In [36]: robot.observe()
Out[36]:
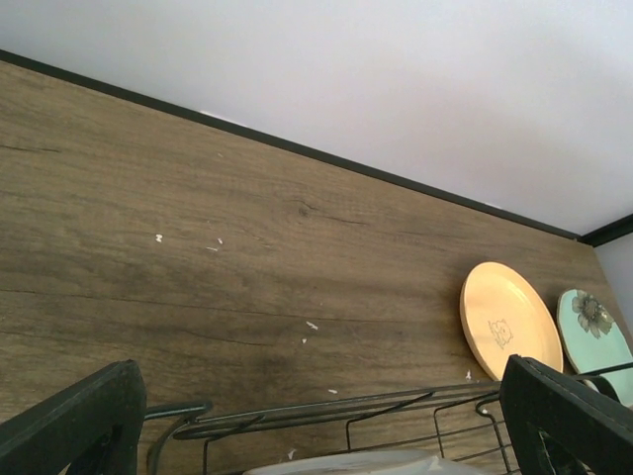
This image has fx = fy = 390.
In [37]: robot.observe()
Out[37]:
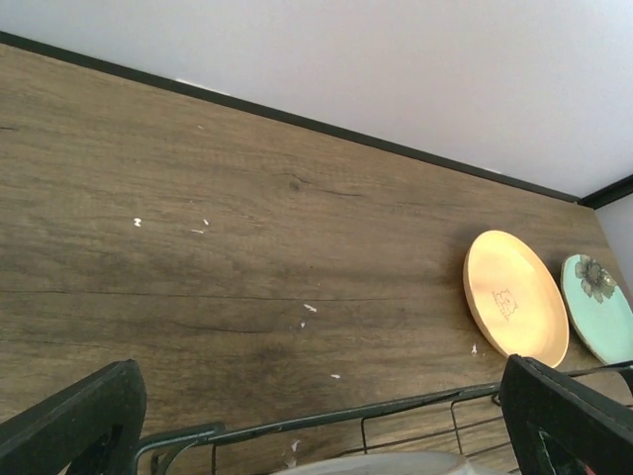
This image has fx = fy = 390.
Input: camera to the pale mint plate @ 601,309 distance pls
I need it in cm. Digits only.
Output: 65.2
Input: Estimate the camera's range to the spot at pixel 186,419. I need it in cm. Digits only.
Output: 29.9
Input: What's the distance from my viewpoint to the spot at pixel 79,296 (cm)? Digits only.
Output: 29.8
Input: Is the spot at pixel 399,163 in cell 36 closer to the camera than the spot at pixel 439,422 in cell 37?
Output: No.
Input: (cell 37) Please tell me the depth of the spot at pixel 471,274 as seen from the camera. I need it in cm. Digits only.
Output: 52.8
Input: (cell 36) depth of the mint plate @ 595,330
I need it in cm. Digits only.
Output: 69.0
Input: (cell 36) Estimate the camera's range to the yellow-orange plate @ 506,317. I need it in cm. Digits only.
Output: 59.0
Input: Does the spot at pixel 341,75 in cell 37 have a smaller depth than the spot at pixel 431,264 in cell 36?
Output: Yes.
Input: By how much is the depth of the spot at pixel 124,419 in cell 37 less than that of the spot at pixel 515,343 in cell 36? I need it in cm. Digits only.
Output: 48.7
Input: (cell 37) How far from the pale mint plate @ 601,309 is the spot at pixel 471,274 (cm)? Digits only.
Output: 30.7
